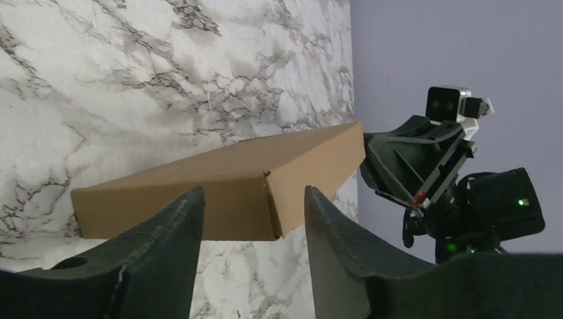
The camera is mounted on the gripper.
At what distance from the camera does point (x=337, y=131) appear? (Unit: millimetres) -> Somewhere near 272 mm.
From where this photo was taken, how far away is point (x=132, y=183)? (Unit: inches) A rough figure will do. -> It's about 8 in away.
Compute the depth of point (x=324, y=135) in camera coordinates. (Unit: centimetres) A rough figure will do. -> It's 27 cm away.
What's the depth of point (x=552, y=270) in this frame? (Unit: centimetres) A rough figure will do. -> I'd estimate 3 cm.
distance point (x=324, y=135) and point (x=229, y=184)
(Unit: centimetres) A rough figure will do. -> It's about 12 cm.
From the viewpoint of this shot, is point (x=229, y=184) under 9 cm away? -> No.
